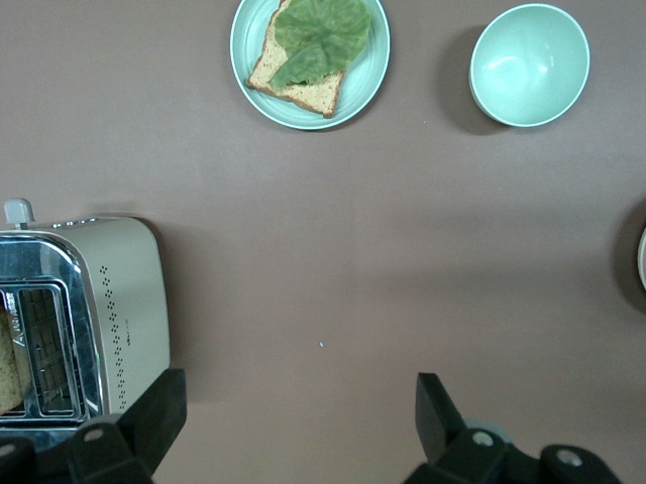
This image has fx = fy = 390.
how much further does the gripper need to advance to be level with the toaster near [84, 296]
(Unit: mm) 223 millimeters.
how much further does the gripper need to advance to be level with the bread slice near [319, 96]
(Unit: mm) 347 millimeters.
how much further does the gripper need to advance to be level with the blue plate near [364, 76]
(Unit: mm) 356 millimeters.
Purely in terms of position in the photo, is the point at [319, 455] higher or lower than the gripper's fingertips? In the photo, the point at [319, 455] appears lower than the gripper's fingertips.
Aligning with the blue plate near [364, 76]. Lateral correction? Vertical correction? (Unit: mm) Right by 59 millimeters, then up by 249 millimeters.
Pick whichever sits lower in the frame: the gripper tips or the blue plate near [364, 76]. The gripper tips are lower in the frame.
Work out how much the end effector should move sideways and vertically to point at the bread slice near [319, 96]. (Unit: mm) Right by 1 millimeter, then up by 221 millimeters.
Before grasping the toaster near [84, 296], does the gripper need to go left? Yes.
